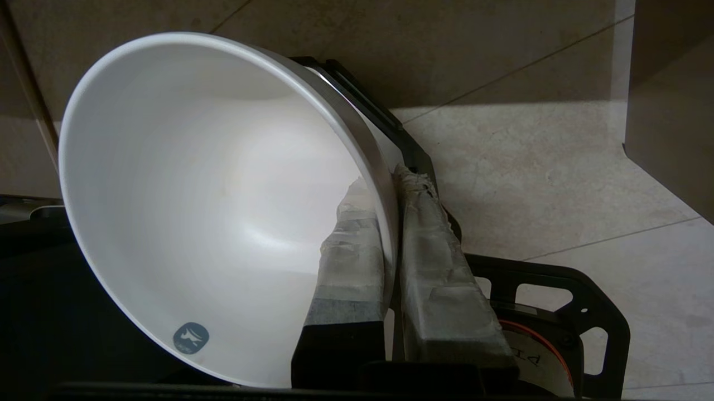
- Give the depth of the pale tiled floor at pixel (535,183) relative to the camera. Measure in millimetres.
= 618
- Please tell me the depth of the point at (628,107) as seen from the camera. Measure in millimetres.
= 489
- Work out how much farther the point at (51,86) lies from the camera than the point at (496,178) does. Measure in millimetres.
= 249
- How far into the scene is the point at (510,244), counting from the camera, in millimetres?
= 675
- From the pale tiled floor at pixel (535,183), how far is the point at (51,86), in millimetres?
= 1134
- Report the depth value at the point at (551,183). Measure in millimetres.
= 610
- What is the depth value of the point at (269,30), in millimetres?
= 659
